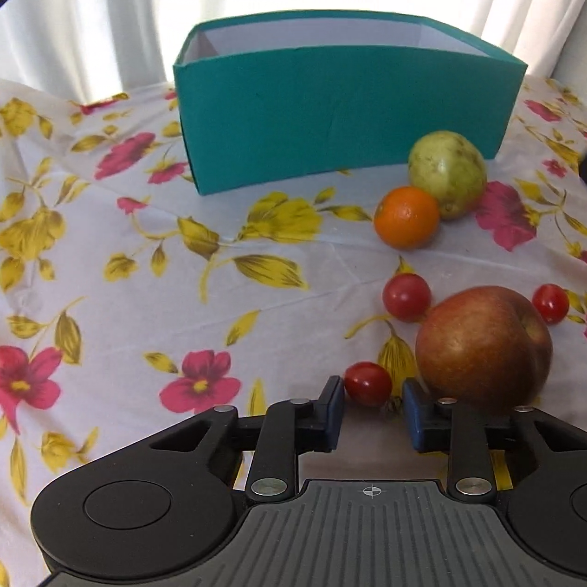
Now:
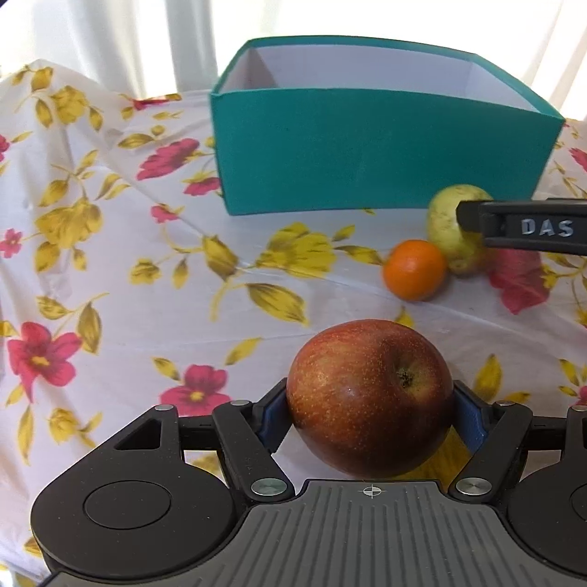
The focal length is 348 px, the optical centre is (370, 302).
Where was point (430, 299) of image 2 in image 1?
[425, 246]
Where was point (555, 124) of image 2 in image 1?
[519, 69]
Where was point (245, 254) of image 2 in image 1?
[225, 230]
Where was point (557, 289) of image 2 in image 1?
[543, 226]
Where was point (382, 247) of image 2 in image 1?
[366, 203]
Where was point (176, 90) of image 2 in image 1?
[122, 90]
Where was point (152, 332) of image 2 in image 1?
[138, 327]
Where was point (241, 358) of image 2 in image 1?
[241, 336]
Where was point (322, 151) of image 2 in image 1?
[294, 114]
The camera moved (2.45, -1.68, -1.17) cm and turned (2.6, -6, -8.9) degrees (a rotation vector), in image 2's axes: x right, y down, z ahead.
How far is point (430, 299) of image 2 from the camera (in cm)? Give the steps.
In image 1: (425, 246)
Lens distortion: small
Corrected for the turn = (425, 246) rotated by (-2.6, 6, 8.9) degrees = (470, 273)
Parallax in x = 470 − 430 = 40 px
Pixels from centre = 470 − 370 = 100 px
Depth = (focal length × move right − pixels from centre × move ahead) ÷ parallax = (348 × 2.45 − 100 × (-1.17)) ÷ 40 = (852.6 − (-117)) ÷ 40 = 969.6 ÷ 40 = 24.2 cm
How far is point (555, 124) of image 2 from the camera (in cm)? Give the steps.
In image 1: (519, 69)
Lens distortion: too large to triangulate
Depth by eye ≈ 23.5 cm
